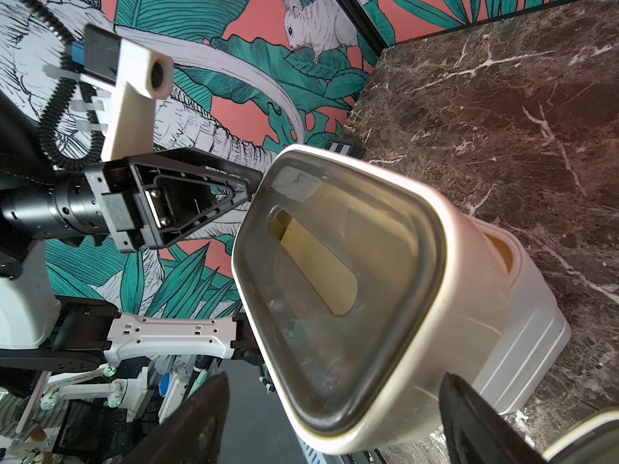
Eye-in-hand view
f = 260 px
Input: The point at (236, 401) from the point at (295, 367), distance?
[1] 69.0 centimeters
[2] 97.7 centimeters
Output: [1] 69.0 centimeters
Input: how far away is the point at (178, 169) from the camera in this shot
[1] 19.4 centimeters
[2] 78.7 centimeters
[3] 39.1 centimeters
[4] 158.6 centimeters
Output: [1] 19.4 centimeters
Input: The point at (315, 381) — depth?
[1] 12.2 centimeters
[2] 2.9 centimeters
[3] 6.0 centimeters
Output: [1] 12.2 centimeters
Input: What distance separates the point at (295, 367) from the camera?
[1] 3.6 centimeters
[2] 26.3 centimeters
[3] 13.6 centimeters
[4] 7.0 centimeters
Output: [3] 13.6 centimeters
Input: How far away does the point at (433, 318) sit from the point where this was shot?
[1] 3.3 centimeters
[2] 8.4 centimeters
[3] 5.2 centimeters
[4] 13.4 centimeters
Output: [2] 8.4 centimeters
